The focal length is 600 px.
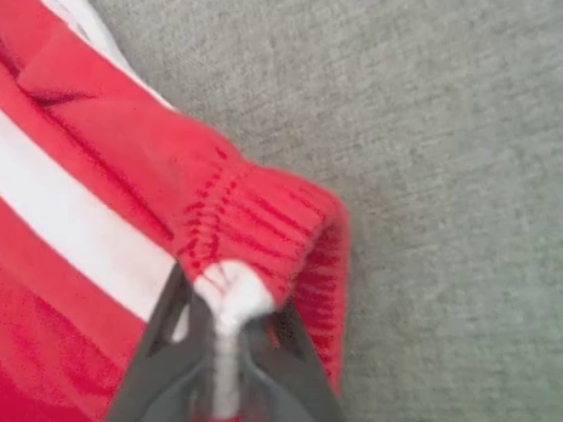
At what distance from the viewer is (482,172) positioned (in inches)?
3.83

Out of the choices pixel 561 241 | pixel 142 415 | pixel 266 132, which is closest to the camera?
pixel 142 415

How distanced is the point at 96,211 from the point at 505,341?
8.1 centimetres

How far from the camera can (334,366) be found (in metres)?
0.10

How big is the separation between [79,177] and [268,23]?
0.174 ft

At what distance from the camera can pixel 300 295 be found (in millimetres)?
103

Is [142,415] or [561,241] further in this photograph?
[561,241]

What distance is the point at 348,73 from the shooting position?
11.2 centimetres

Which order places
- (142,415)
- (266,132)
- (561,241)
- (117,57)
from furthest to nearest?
(117,57) > (266,132) > (561,241) > (142,415)

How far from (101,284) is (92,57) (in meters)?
0.06

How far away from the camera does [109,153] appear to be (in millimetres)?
131

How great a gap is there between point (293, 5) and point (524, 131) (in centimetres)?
5.1

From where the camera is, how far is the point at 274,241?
0.311 ft

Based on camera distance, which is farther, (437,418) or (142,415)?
(437,418)

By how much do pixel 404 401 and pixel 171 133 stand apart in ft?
0.22

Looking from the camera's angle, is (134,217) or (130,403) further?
(134,217)

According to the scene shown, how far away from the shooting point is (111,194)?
127 mm

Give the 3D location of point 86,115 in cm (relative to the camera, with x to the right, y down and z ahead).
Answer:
(-4.5, -2.2, 13.6)

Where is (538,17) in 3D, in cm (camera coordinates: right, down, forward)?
(3.8, -2.9, 9.3)

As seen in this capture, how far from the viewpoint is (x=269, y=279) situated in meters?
0.09

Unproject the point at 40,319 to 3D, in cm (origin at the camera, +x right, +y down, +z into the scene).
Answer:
(-6.0, 2.7, 14.5)

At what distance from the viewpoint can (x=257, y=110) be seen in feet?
0.41
